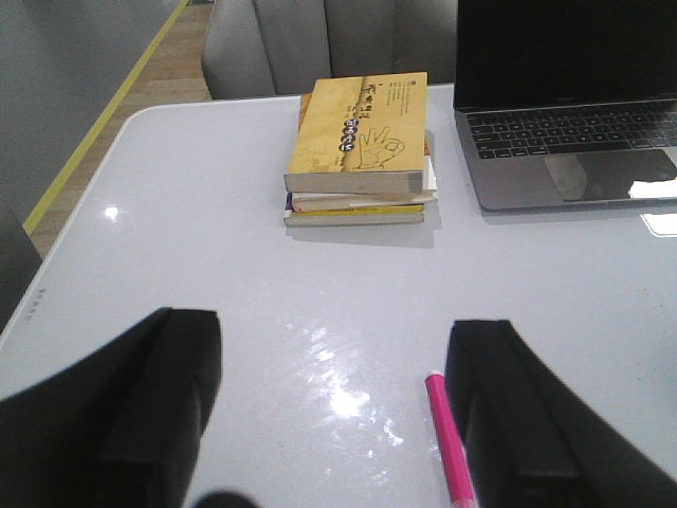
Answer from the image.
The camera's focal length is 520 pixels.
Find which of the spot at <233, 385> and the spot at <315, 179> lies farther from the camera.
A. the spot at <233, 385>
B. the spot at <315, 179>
B
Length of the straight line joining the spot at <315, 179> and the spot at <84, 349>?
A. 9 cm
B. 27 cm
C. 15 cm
B
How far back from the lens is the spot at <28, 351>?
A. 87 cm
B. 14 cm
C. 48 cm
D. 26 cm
C
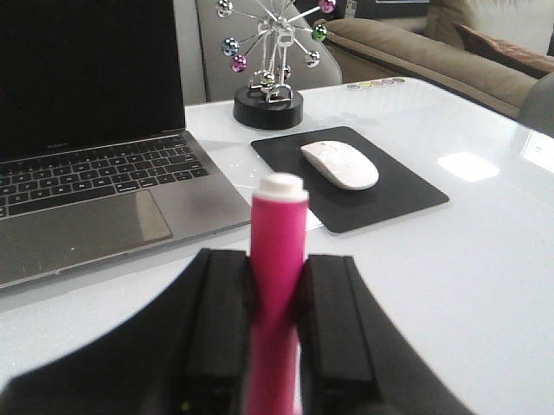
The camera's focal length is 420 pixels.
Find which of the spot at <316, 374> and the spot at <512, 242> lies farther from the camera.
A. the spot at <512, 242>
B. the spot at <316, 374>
A
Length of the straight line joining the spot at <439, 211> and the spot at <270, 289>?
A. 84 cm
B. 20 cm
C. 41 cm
C
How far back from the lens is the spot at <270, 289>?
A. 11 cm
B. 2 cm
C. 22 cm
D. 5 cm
A
